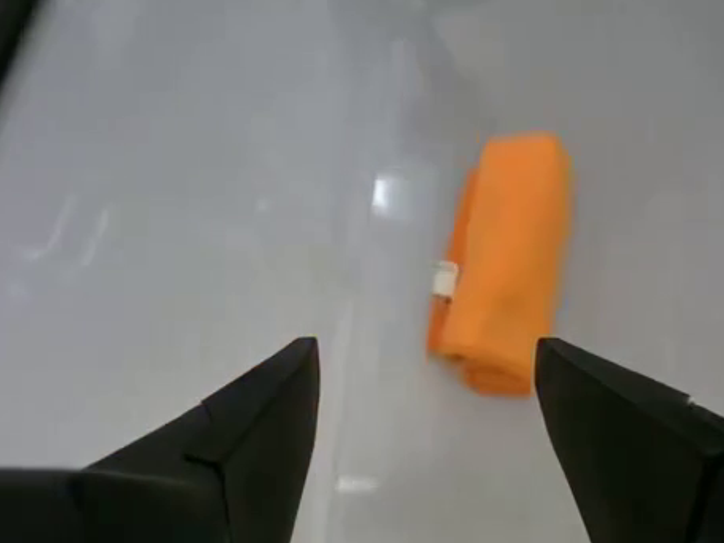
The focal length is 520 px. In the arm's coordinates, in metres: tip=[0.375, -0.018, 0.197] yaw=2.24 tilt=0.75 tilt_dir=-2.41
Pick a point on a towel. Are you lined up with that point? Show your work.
Towel: pixel (492, 321)
Spot straight below the gripper: (424, 451)
Offset right in the picture ~ 0.037 m
Offset up in the picture ~ 0.060 m
Picture right, in the arm's axes = (cos(yaw), sin(yaw)) = (cos(2.24), sin(2.24)) = (-0.620, 0.784)
Picture up, in the arm's axes = (-sin(yaw), cos(yaw)) = (-0.784, -0.620)
Move = offset right * picture right + offset up * picture up = 0.037 * (-0.620, 0.784) + 0.060 * (-0.784, -0.620) = (-0.070, -0.008) m
Goal = tip + move = (0.375, -0.018) + (-0.070, -0.008) = (0.305, -0.026) m
Length of the move = sqrt((-0.070)**2 + (-0.008)**2) = 0.070 m
Lined up (within 0.02 m)? 0.070 >= 0.02, so no
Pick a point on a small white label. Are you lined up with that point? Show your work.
Small white label: pixel (446, 273)
Spot straight below the gripper: (424, 451)
Offset right in the picture ~ 0.015 m
Offset up in the picture ~ 0.094 m
Picture right, in the arm's axes = (cos(yaw), sin(yaw)) = (cos(2.24), sin(2.24)) = (-0.620, 0.784)
Picture up, in the arm's axes = (-sin(yaw), cos(yaw)) = (-0.784, -0.620)
Move = offset right * picture right + offset up * picture up = 0.015 * (-0.620, 0.784) + 0.094 * (-0.784, -0.620) = (-0.083, -0.047) m
Goal = tip + move = (0.375, -0.018) + (-0.083, -0.047) = (0.292, -0.065) m
Length of the move = sqrt((-0.083)**2 + (-0.047)**2) = 0.095 m
Lined up (within 0.02 m)? 0.095 >= 0.02, so no
